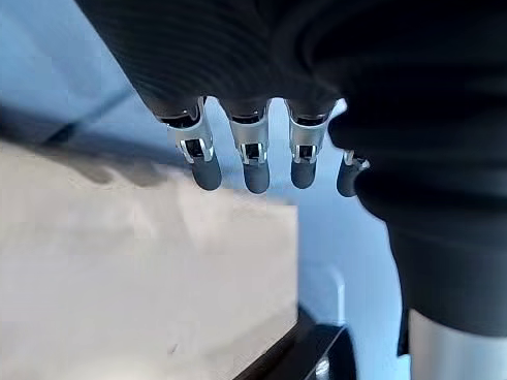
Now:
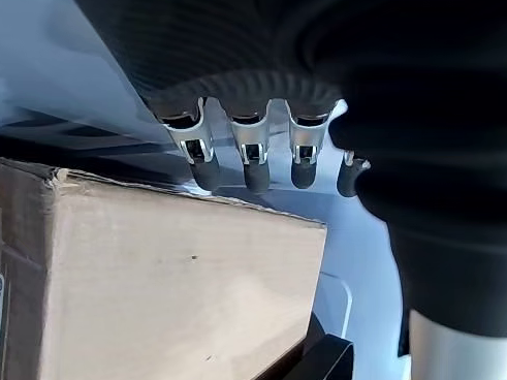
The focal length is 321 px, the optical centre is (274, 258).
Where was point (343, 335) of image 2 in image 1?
[336, 322]
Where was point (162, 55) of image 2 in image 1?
on the gripper
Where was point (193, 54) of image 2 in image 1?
on the gripper
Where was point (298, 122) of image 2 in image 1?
on the gripper
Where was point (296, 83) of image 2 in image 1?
on the gripper
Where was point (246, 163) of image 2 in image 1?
on the gripper
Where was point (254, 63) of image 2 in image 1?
on the gripper
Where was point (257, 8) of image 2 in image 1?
on the gripper
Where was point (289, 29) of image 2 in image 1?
on the gripper
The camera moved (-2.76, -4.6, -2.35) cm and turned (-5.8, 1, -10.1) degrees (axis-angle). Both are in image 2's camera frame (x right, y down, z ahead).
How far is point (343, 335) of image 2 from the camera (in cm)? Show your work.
In image 1: (336, 322)
Lens distortion: small
Corrected for the turn = (336, 322) rotated by (5.8, -1, 10.1) degrees = (320, 298)
Shift in y = 298 - 335 = -37 px
Pixels from centre = 298 - 258 = 40 px
Depth = (focal length × move down - pixels from centre × move ahead) / shift = (321 × (-4.6) - 40 × (-2.35)) / (-37) = (-1476.6 - (-94)) / (-37) = -1382.6 / (-37) = 37.4 cm
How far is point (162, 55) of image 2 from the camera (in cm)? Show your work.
In image 1: it moves with the camera, so can't triangulate
Depth ≈ 7.2 cm
